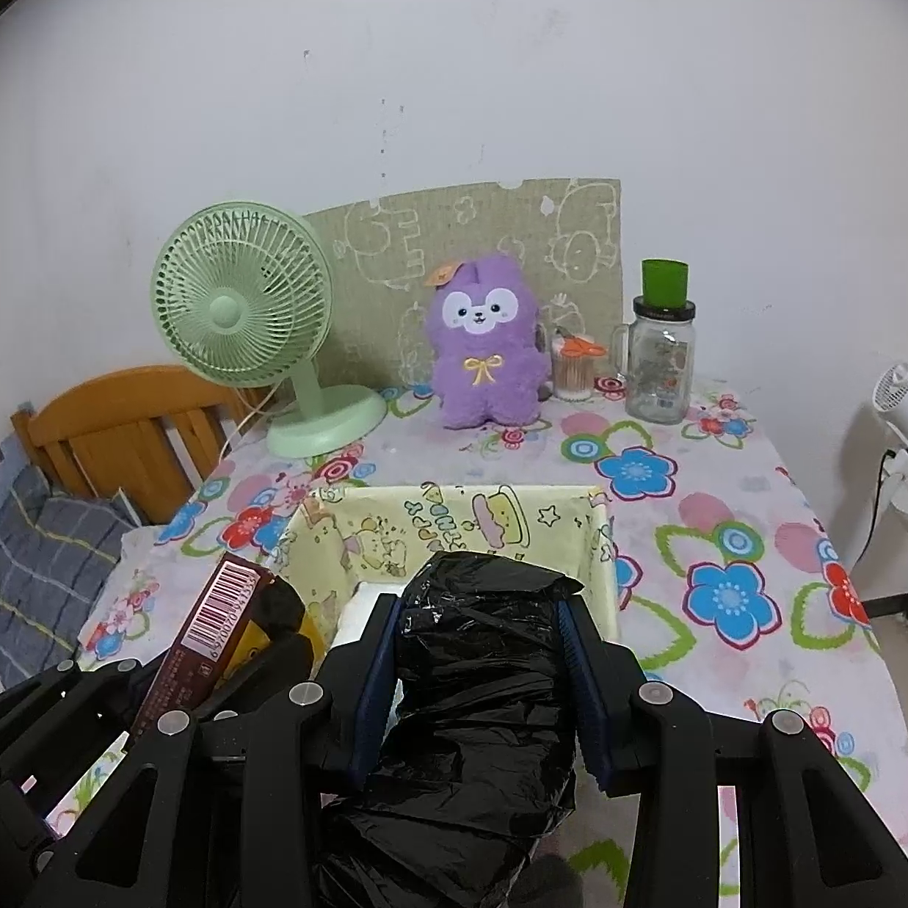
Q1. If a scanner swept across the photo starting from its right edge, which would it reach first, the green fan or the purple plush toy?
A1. the purple plush toy

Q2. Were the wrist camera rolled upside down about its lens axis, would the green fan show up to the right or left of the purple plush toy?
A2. right

